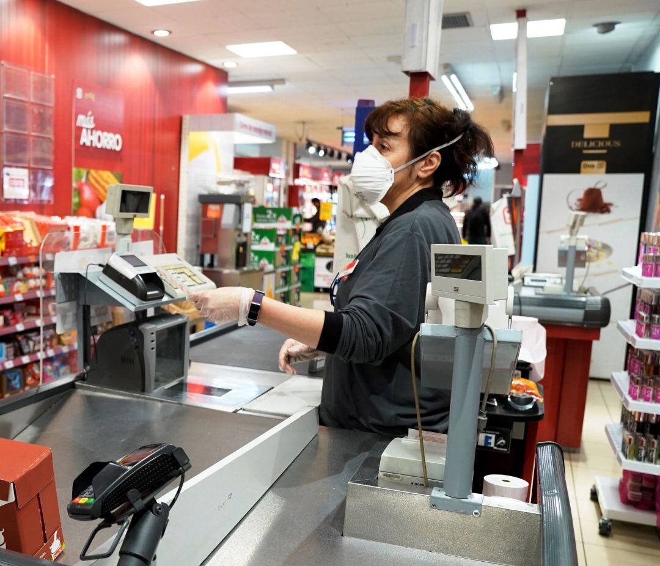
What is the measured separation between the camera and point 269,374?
2541mm

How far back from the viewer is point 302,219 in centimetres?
1292

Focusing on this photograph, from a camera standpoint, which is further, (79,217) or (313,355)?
(79,217)

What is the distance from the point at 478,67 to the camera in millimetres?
8578

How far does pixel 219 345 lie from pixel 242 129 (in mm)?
5678

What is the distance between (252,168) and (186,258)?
5.37 m

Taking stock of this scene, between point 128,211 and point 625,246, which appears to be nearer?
point 128,211

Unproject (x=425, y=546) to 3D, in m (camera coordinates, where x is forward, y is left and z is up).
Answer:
(1.25, -0.21, -0.57)

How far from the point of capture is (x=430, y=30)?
10.0 ft

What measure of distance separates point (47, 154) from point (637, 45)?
728 cm

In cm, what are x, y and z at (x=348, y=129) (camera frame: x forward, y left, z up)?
(1417, -44, 377)

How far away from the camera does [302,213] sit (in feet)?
45.1

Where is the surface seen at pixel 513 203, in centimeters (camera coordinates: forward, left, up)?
(654, -209, 91)

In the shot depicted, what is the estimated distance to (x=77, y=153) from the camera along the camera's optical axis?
20.6 ft

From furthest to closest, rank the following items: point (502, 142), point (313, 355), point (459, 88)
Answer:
point (502, 142) > point (459, 88) > point (313, 355)

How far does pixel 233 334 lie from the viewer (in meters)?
3.31

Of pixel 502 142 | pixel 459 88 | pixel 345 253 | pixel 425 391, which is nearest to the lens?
pixel 425 391

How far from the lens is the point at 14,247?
15.0 ft

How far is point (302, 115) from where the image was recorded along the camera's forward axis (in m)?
13.3

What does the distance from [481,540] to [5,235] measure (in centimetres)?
445

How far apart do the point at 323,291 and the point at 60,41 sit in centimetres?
773

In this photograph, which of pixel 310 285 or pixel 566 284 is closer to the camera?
pixel 566 284

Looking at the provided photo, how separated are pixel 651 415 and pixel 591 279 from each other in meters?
4.08
